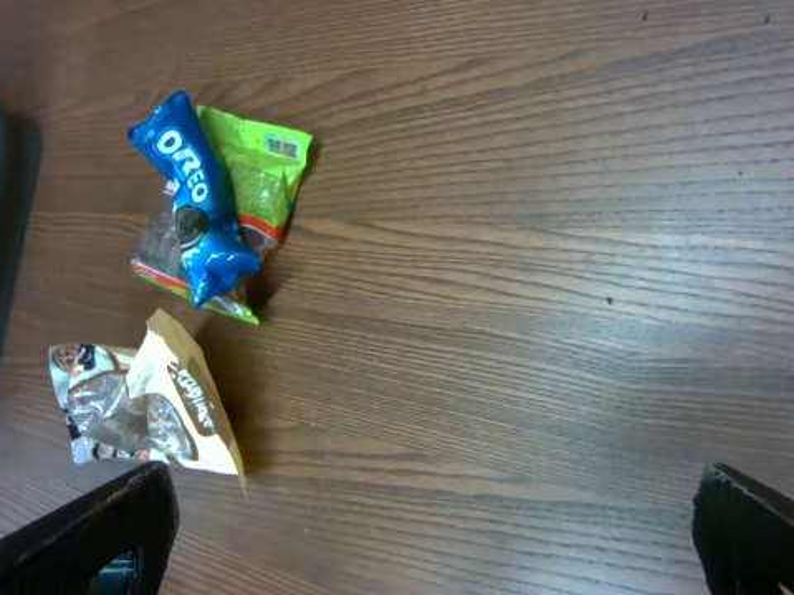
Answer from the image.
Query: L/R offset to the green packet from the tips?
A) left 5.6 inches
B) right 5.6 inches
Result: A
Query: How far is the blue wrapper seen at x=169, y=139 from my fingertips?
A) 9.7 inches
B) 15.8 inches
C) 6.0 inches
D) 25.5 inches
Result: B
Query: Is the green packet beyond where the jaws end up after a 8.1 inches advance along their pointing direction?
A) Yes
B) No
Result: A
